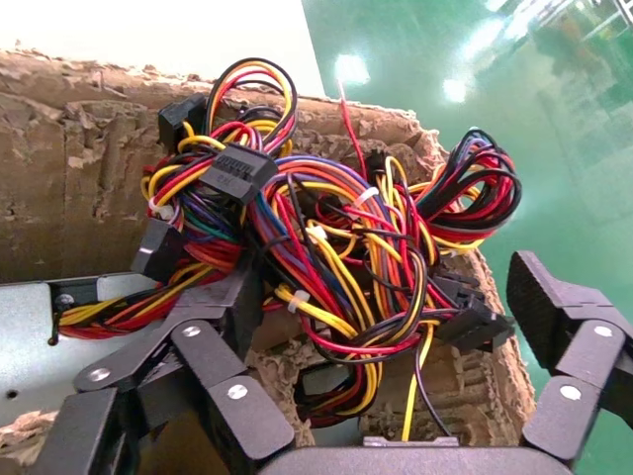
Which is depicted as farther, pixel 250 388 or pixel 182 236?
pixel 182 236

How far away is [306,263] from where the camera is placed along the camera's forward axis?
5.60 inches

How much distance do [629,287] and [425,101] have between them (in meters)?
1.301

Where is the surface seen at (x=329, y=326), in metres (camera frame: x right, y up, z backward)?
(0.005, -0.030, -0.145)

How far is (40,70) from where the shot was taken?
0.140 m

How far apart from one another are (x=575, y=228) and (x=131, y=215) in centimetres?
208.5

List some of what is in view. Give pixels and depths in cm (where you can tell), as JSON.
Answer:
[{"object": "power supply", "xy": [15, 350], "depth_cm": 20.8}, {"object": "wires", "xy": [330, 266]}]

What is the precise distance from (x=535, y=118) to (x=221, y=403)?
7.821 feet

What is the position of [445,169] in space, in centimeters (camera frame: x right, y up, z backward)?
(5.5, 2.9, -18.0)

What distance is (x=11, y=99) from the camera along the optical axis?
142 millimetres

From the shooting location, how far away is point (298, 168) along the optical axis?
0.151 meters

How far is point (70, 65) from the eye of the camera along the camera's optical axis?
0.144m

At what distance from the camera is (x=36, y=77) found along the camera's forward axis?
0.140m

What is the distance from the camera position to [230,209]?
14.8cm

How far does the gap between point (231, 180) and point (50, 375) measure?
14.5 cm

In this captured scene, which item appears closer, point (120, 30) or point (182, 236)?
point (182, 236)

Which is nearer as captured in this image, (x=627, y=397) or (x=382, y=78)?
(x=627, y=397)

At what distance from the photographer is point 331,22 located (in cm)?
162.4
